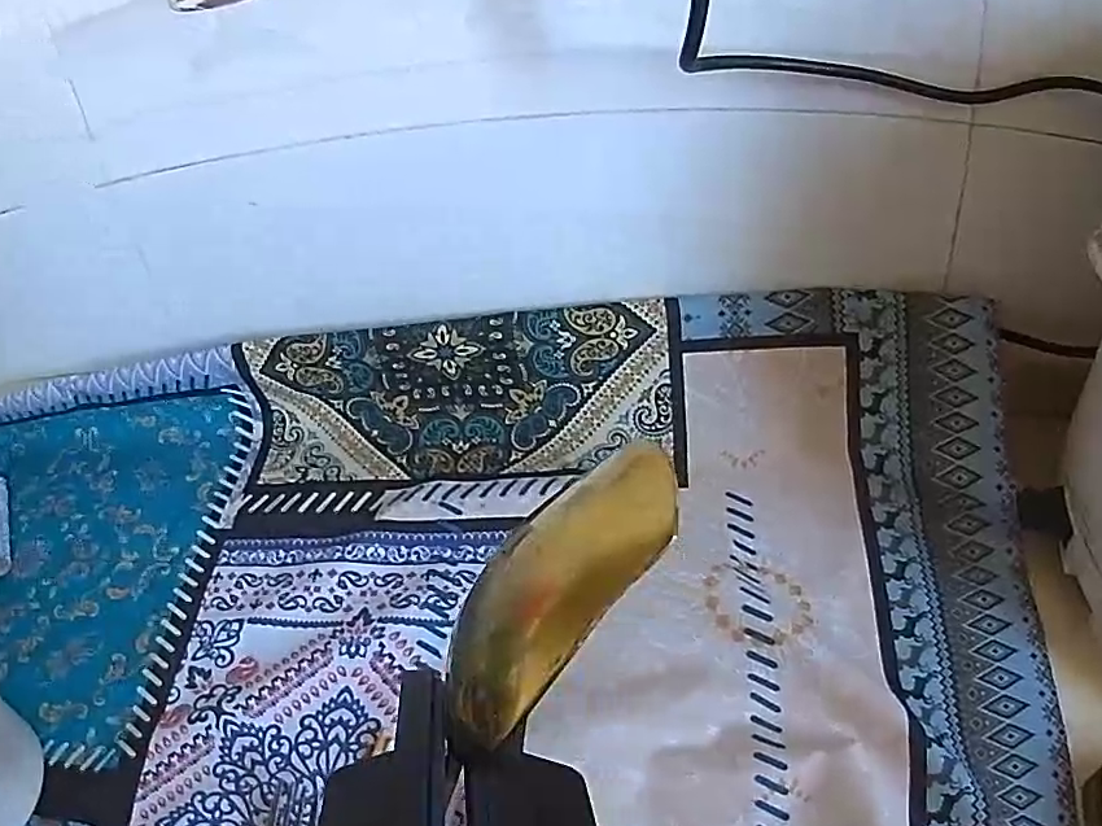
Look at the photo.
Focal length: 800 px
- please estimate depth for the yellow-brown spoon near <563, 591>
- 10.6 centimetres
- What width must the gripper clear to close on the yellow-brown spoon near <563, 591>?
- 1.7 centimetres
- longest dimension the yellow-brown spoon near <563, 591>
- 4.8 centimetres
